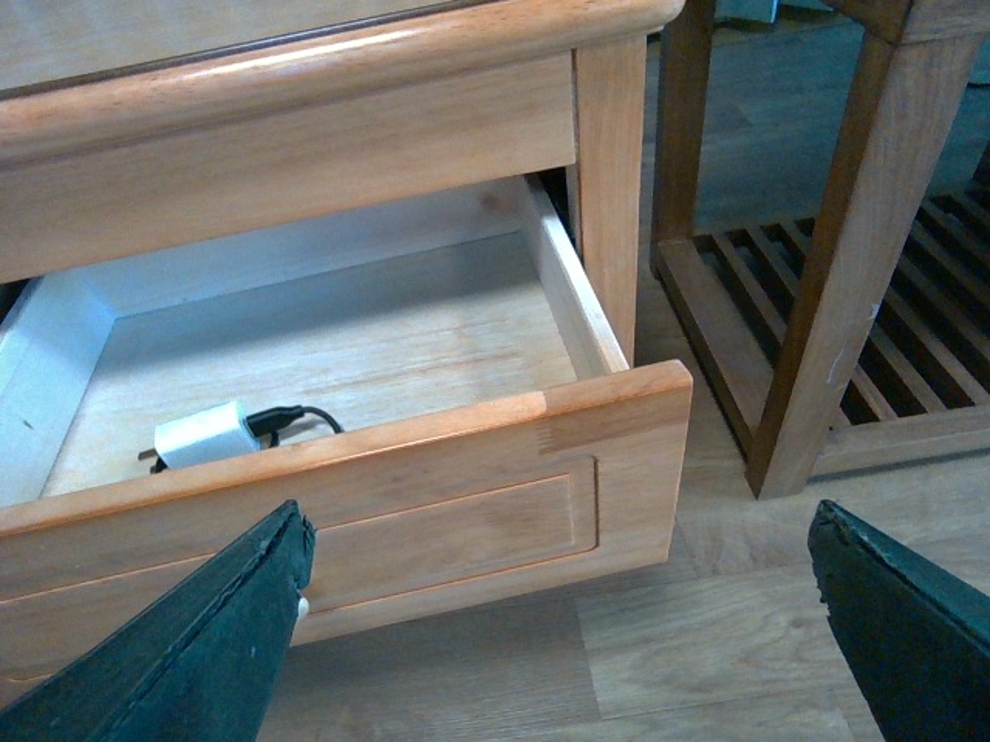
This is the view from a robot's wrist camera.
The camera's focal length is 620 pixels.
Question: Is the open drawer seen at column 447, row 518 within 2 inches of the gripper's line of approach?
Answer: no

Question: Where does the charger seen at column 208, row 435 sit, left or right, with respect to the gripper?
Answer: left

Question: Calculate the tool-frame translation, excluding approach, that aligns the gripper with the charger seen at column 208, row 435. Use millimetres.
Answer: left by 172 millimetres and down by 133 millimetres

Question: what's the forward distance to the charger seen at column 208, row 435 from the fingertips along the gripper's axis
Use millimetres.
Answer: 210 millimetres

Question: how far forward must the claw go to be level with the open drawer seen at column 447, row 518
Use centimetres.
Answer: 12.1 centimetres

